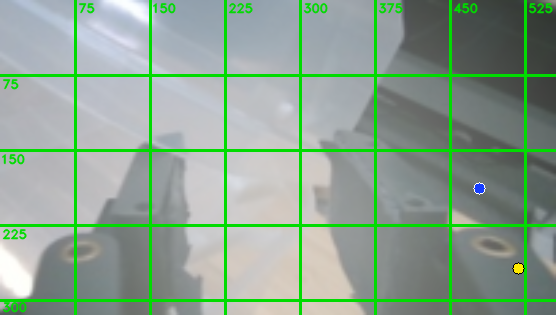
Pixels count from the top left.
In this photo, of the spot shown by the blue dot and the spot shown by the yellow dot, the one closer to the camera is the spot shown by the yellow dot.
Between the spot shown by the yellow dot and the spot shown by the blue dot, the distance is 6 ft.
